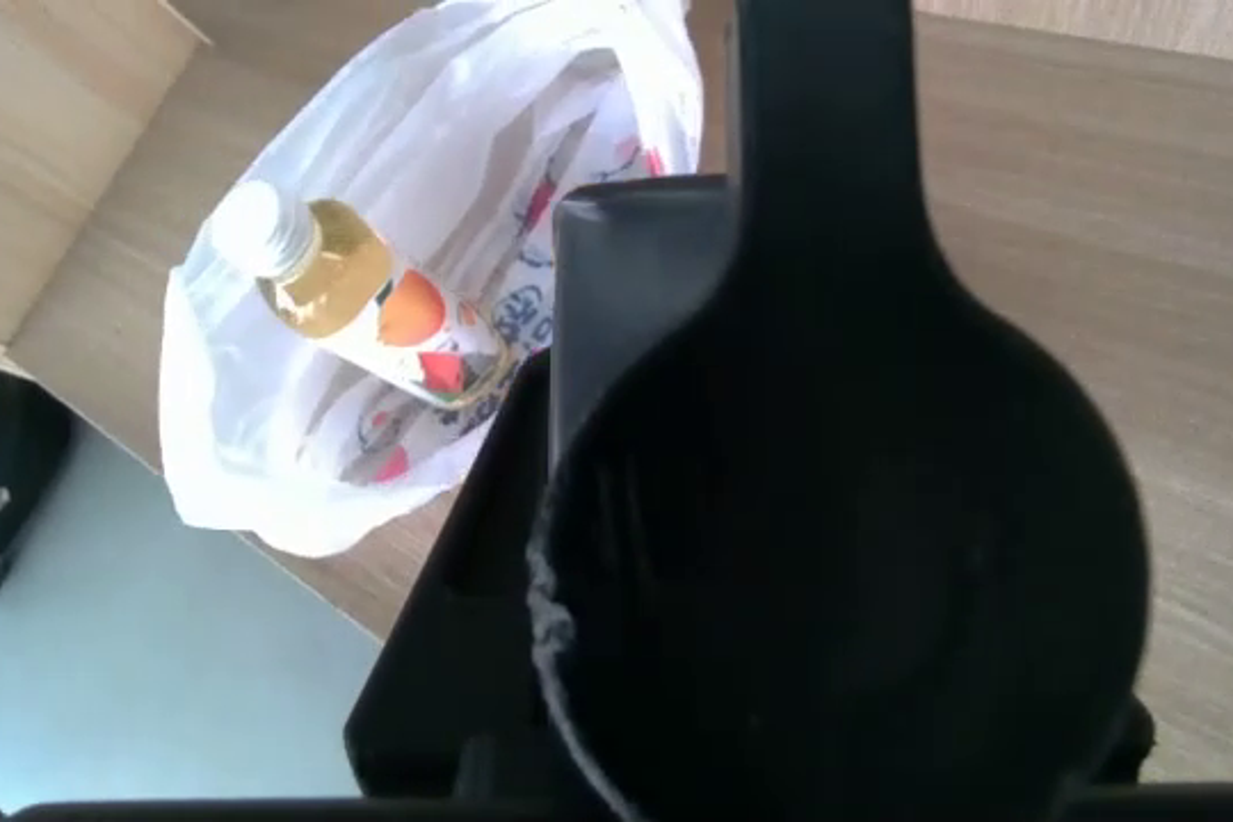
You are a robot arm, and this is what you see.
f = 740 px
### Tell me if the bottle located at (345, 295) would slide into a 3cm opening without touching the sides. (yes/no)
no

